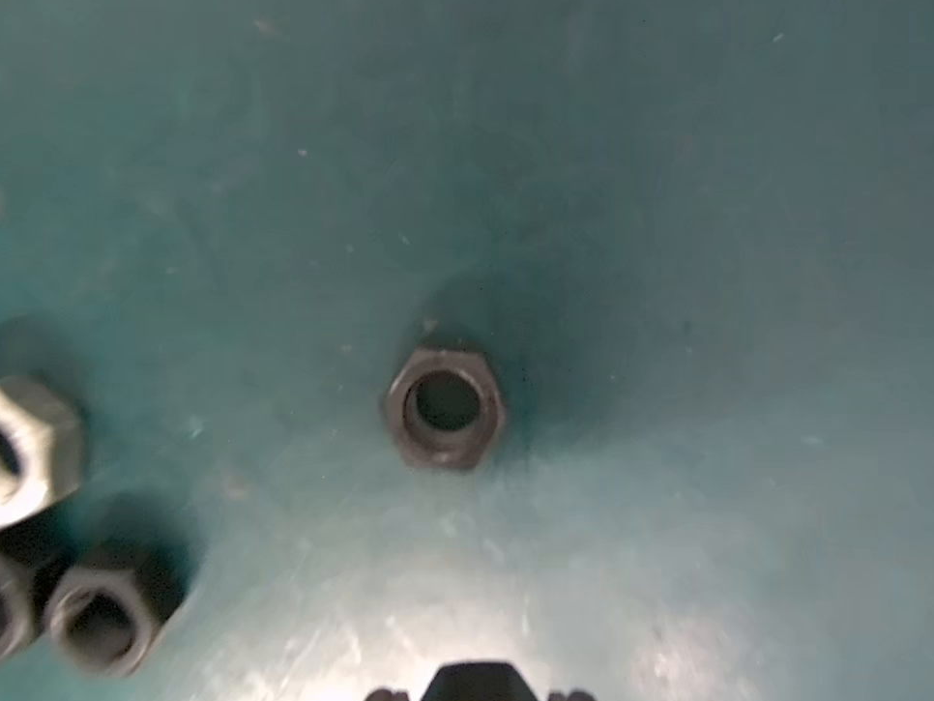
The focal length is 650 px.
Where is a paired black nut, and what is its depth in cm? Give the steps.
Location: (448, 413)
Edge pixels: (383, 405), (505, 412)
Apparent span = √((505 - 383)² + (412 - 405)²) = 122 px
True span ≈ 2.2 cm
Distance = focal length × true span / apparent span = 650 × 2.2 / 122 = 11.7 cm
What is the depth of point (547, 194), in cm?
12.1
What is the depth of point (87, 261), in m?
0.126
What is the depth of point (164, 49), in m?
0.120
